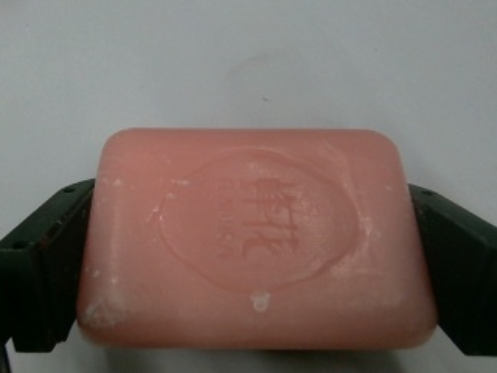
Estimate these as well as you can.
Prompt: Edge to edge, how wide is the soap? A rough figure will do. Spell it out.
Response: forty-nine millimetres

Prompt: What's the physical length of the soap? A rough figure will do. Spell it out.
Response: seventy-four millimetres

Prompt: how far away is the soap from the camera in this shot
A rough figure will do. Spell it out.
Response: seventy-two millimetres

